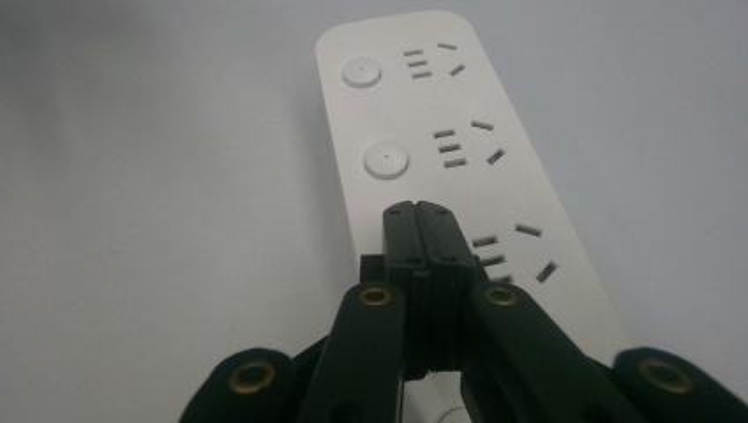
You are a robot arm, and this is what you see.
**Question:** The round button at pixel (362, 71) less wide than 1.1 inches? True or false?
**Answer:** true

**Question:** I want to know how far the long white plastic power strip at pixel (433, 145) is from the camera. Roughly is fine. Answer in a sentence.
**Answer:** The long white plastic power strip at pixel (433, 145) sits about 5 inches away.

